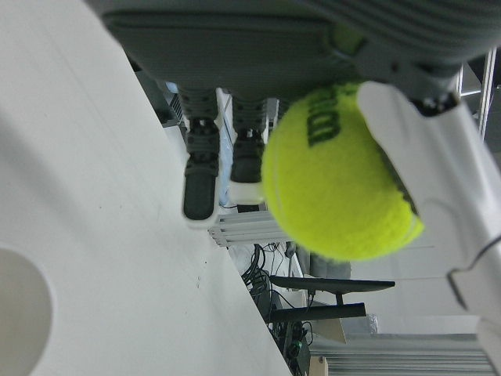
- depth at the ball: 10.1 centimetres
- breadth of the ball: 3.9 centimetres
